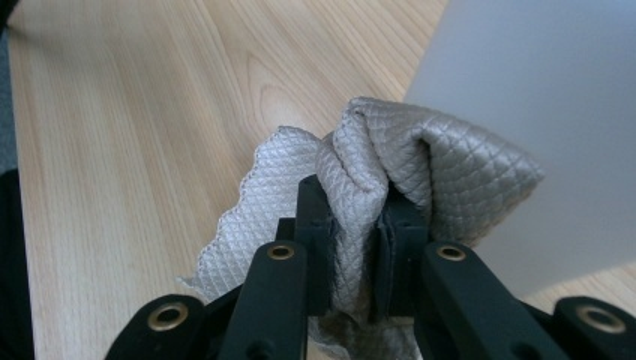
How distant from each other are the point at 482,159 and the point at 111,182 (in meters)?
0.16

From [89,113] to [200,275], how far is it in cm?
12.1

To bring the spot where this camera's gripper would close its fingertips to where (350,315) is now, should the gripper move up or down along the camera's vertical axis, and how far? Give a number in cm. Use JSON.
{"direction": "down", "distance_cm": 2.9}

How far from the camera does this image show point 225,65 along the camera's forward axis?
198mm

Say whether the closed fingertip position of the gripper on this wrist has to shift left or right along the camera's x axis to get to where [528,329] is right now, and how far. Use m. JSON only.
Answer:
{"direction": "right", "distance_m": 0.022}

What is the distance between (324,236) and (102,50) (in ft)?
0.67

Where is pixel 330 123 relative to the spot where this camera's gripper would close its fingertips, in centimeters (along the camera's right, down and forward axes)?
(-0.1, -3.8, 6.9)

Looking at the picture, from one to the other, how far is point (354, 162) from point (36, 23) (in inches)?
9.47

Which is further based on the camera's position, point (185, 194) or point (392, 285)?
point (185, 194)

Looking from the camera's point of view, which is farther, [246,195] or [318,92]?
[318,92]

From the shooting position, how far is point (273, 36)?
0.21 metres

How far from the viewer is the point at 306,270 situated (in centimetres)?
6.4

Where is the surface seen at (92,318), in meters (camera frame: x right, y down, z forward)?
(-0.087, 0.054, 0.124)

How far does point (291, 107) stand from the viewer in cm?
18.5

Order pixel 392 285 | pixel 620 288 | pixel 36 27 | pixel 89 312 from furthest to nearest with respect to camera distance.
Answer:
pixel 36 27
pixel 620 288
pixel 89 312
pixel 392 285

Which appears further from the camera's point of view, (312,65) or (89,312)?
(312,65)

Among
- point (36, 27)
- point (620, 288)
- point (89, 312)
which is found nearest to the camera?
point (89, 312)

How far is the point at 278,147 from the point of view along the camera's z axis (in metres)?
0.14

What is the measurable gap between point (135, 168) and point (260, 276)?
0.13 metres

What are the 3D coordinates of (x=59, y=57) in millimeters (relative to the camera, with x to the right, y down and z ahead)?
(-153, -72, 191)

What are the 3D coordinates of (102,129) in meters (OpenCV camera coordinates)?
(-0.112, -0.026, 0.169)

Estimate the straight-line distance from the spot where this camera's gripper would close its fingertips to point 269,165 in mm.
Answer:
39

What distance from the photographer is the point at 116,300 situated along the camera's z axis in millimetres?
128

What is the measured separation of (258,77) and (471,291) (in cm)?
17.2

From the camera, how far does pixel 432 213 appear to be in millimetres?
89

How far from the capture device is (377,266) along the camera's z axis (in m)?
0.08

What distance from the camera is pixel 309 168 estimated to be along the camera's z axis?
126mm
